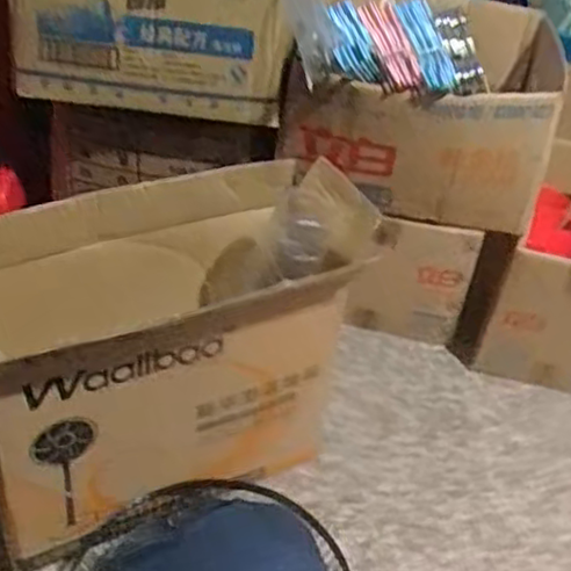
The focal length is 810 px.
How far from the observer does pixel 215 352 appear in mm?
908

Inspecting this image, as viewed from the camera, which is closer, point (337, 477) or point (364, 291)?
point (337, 477)

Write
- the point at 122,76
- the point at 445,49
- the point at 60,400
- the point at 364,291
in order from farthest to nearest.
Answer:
the point at 364,291 > the point at 445,49 > the point at 122,76 > the point at 60,400

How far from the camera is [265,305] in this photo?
0.896 meters

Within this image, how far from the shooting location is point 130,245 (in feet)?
3.169

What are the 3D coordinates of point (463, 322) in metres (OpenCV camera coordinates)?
(0.284, 0.058, 1.284)

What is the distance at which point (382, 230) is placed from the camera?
1213 millimetres

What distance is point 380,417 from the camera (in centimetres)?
121.4

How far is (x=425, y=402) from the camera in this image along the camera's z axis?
4.106 ft

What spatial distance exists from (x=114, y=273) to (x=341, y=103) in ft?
1.238

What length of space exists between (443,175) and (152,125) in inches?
16.38

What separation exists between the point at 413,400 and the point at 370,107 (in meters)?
0.460

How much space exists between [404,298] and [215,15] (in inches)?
20.74

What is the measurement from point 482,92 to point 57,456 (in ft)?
2.227

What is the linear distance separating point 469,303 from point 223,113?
49.2cm

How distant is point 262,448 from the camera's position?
1.047m

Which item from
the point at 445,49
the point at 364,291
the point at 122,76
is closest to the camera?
the point at 122,76

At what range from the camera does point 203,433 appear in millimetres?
987

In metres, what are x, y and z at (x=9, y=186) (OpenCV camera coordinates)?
(-0.426, -0.154, 1.260)

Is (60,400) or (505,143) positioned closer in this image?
(60,400)

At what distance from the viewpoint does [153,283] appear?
3.349ft

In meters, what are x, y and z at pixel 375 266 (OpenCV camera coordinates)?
(0.140, -0.030, 1.257)

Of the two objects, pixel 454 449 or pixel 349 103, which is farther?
pixel 454 449
